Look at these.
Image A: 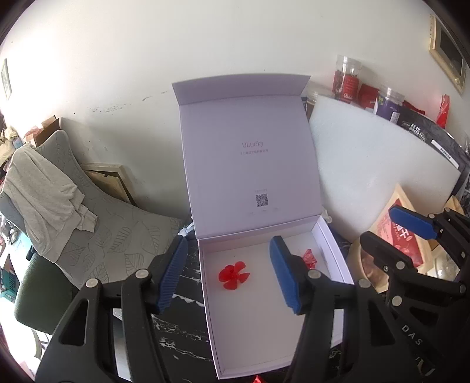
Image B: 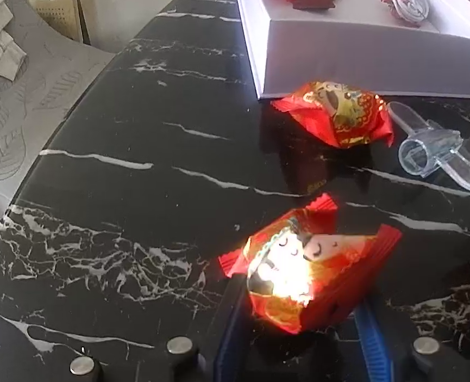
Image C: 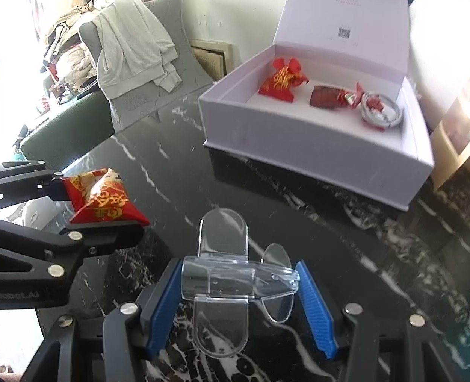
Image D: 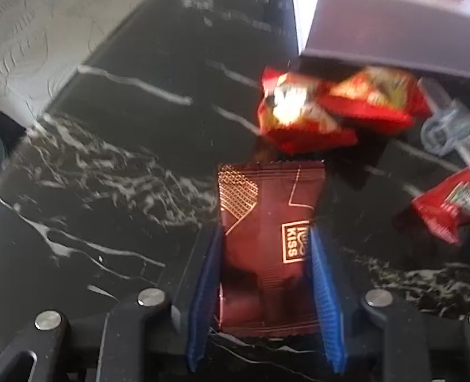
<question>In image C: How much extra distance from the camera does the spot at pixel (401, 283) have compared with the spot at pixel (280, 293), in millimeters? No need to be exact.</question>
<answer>About 31 mm</answer>
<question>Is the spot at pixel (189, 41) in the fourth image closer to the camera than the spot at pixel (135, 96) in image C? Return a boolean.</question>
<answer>True</answer>
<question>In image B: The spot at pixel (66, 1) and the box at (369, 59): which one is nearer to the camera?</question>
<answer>The box at (369, 59)</answer>
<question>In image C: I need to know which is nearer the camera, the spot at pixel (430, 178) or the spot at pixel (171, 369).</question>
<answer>The spot at pixel (171, 369)</answer>
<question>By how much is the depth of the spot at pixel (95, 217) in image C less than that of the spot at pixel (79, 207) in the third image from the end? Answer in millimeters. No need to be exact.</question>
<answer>57 mm</answer>
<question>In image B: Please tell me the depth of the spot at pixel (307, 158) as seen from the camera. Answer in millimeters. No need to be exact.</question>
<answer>About 190 mm</answer>
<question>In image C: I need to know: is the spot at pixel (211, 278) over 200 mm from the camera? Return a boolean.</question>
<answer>False</answer>
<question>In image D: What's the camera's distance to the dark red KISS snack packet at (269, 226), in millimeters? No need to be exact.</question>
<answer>About 123 mm</answer>
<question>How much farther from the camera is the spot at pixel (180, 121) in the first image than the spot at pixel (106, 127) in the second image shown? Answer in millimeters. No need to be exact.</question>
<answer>65 mm</answer>
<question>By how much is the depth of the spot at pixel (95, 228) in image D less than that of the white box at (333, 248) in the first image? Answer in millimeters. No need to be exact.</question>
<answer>85 mm</answer>
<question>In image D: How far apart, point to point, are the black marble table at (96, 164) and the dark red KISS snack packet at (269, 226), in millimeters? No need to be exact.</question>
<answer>About 113 mm</answer>
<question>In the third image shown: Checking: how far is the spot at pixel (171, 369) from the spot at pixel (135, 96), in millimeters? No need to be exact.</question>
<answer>About 886 mm</answer>
